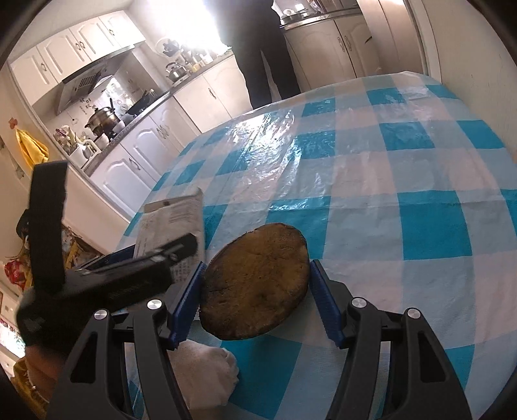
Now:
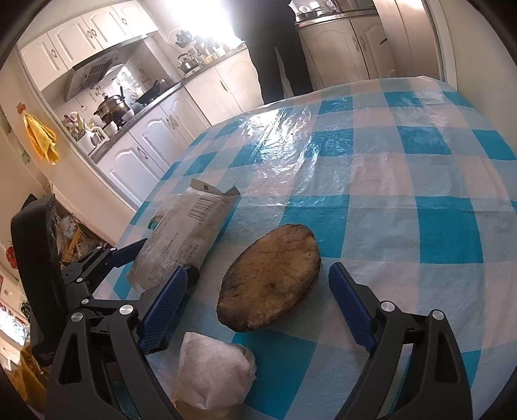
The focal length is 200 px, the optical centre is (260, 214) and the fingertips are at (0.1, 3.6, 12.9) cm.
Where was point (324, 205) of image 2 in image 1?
[306, 207]
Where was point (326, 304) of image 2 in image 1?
[311, 305]
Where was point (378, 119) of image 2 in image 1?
[360, 118]
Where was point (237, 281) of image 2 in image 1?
[221, 282]
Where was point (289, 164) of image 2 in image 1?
[272, 169]
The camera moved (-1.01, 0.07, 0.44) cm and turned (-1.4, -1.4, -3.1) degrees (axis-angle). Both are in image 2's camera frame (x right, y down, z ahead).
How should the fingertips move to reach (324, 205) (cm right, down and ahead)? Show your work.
Match in image 1: (306, 207)
Lens distortion: too large to triangulate
Estimated depth: about 16.2 cm
Right of the camera: about 5.4 cm
Down from the camera: about -0.7 cm
From the fingertips = (right, down, depth) - fingertips = (5.4, -0.7, 16.2) - (0.1, 3.6, 12.9) = (5.3, -4.3, 3.3) cm
Would closing now pinch that exact spot? no
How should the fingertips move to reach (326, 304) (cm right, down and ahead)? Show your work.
Match in image 1: (311, 305)
Lens distortion: too large to triangulate
Estimated depth: about 11.0 cm
Right of the camera: about 4.1 cm
Down from the camera: about 5.6 cm
From the fingertips = (right, down, depth) - fingertips = (4.1, 5.6, 11.0) - (0.1, 3.6, 12.9) = (4.0, 2.0, -1.9) cm
Would closing now pinch that exact spot? maybe
